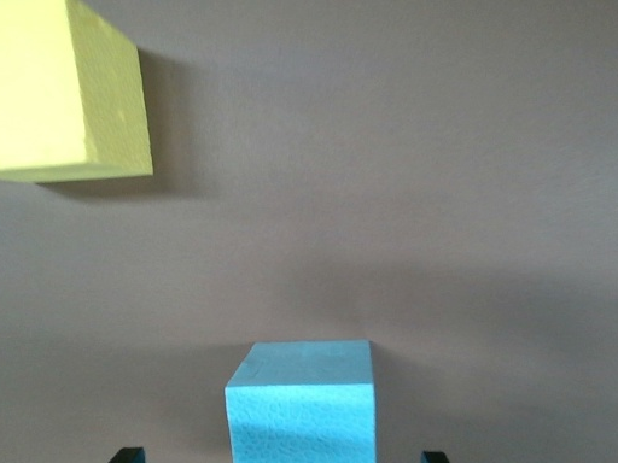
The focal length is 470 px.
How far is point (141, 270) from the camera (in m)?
0.240
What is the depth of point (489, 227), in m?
0.228
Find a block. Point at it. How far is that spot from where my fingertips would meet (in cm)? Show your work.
Where the fingertips would meet: pixel (287, 461), depth ≈ 16.4 cm
Block: pixel (299, 397), depth ≈ 18.1 cm
Ahead = object depth - fingertip depth = 18.1 - 16.4 = 1.7 cm
Right of the fingertips ≈ 0.4 cm
Down from the fingertips ≈ -1.9 cm
Straight-line distance = sqrt(ahead^2 + right^2 + down^2) = sqrt(1.7^2 + 0.4^2 + (-1.9)^2) = 2.6 cm
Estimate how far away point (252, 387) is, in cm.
18.3
